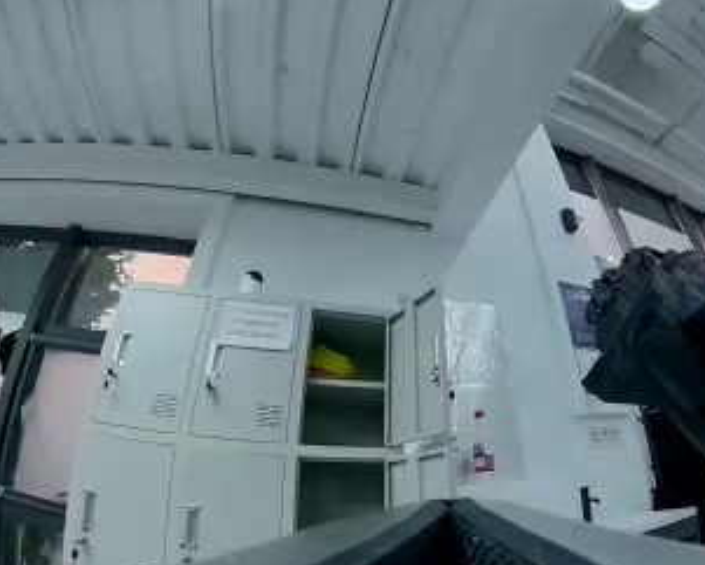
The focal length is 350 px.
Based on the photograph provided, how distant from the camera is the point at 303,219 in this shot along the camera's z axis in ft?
6.508

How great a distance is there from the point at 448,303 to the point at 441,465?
0.716m

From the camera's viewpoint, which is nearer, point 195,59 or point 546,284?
point 195,59

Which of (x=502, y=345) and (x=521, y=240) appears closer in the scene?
(x=502, y=345)

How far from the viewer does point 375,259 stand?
189.4cm

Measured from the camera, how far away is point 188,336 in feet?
3.486

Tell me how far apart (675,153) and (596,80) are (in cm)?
180.7

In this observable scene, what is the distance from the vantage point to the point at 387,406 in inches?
39.64

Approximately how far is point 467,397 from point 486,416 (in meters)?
0.092

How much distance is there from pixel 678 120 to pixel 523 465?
5300 millimetres

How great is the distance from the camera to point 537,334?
1753 millimetres

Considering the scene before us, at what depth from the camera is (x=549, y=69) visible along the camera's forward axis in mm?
1188

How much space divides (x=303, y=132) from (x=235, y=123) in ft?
1.190

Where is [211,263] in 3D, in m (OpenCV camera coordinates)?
(-0.681, -0.097, 1.742)

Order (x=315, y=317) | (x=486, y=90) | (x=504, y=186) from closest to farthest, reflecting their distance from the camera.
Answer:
1. (x=315, y=317)
2. (x=486, y=90)
3. (x=504, y=186)

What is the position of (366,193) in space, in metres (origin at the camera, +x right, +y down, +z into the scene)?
(0.071, -0.505, 2.021)

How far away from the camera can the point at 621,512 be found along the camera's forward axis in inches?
46.99

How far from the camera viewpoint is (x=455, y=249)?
201.2 cm

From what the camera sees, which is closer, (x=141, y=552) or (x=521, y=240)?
(x=141, y=552)

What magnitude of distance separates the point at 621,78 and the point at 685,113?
1173 millimetres

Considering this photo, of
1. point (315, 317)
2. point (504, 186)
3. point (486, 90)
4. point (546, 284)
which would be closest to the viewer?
point (315, 317)

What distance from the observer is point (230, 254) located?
5.901 ft

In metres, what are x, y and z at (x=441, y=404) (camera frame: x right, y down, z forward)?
(0.211, 0.299, 0.811)
